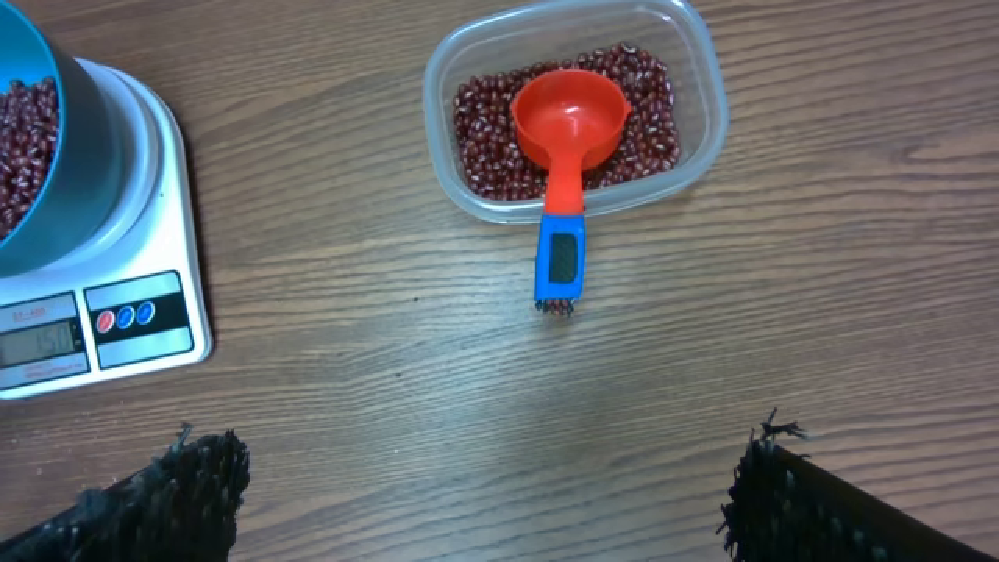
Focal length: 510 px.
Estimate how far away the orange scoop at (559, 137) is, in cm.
29.9
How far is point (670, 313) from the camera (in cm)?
32.7
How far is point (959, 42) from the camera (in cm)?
33.3
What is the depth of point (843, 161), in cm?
33.0
